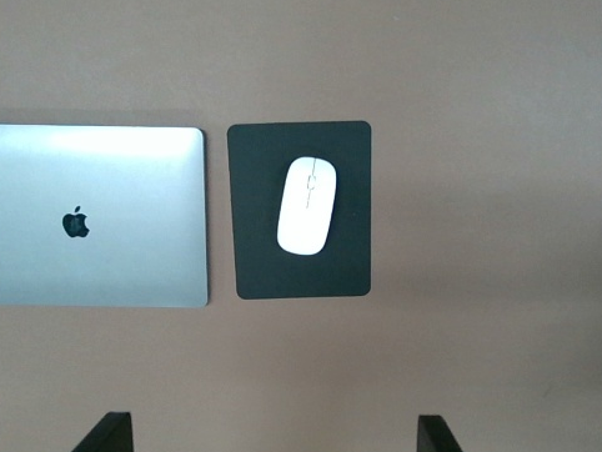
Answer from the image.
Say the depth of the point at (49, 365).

roughly 0.604 metres

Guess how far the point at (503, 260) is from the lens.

roughly 0.592 metres

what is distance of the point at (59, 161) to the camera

roughly 0.553 metres

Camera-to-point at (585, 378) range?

roughly 0.624 metres

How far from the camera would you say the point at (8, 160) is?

roughly 0.552 metres

